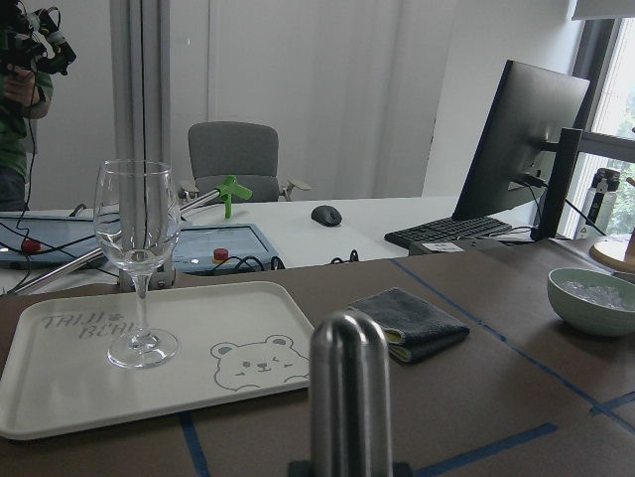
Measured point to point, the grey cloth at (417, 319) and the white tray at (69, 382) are 0.391 m apart.
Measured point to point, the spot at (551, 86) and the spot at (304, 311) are 0.788 m apart.
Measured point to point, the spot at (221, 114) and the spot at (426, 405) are 2.358 m apart.
